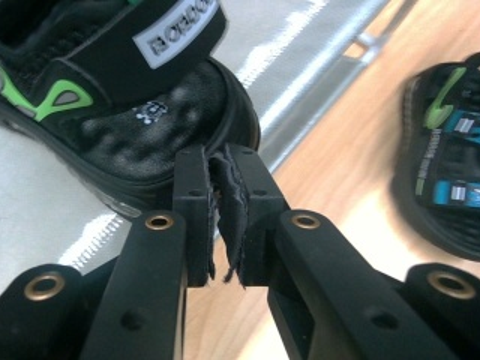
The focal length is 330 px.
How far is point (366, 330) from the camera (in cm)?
4.8
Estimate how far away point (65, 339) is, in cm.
5.5
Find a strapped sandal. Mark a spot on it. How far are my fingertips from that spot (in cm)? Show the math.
Where the fingertips would meet: at (206, 166), depth ~ 10.8 cm
Strapped sandal: at (450, 192), depth ~ 25.7 cm
Forward = object depth - fingertip depth = 25.7 - 10.8 = 14.9 cm
Right of the fingertips ~ 20.1 cm
Down from the fingertips ~ 1.5 cm
Distance = sqrt(forward**2 + right**2 + down**2) = sqrt(14.9**2 + 20.1**2 + 1.5**2) = 25.1 cm
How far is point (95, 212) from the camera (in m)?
0.141
